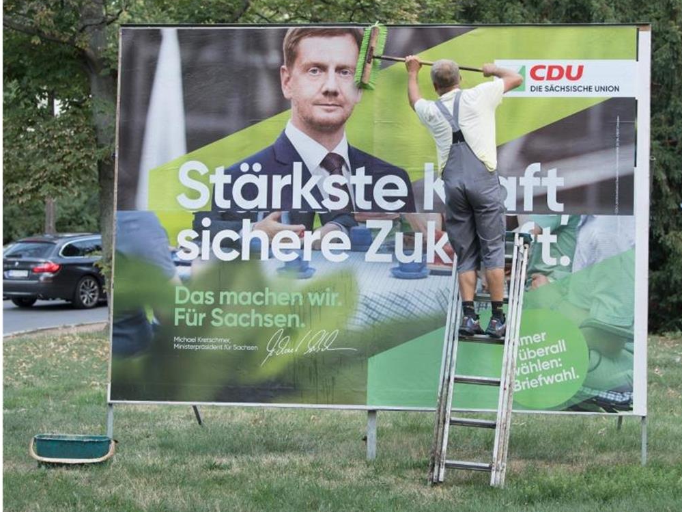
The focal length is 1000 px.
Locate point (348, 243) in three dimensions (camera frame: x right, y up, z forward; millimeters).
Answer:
(61, 105, 8148)

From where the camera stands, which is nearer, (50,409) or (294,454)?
(294,454)

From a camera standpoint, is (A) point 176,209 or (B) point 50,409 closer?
(A) point 176,209

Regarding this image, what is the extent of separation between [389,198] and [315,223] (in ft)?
2.09

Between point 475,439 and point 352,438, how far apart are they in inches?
43.6

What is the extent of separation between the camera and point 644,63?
7.93 metres

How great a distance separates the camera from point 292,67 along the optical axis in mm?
8176

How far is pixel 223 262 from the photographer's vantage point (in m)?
8.22

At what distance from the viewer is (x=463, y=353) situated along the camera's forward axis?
811cm

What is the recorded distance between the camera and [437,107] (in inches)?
302

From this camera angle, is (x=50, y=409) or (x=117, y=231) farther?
(x=50, y=409)

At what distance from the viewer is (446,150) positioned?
7751 millimetres

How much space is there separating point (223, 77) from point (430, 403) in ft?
10.3

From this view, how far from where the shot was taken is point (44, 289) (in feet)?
74.1

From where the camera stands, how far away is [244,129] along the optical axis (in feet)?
26.9

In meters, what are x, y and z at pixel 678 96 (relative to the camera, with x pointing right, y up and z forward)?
(6.39, 3.03, 18.96)

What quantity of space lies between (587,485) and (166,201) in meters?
3.97

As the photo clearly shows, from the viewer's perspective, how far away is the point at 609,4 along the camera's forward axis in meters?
18.9

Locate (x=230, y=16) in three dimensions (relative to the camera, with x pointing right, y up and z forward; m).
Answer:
(-1.72, 3.73, 15.62)

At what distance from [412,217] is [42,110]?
1054 cm

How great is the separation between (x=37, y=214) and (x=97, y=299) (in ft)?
57.6
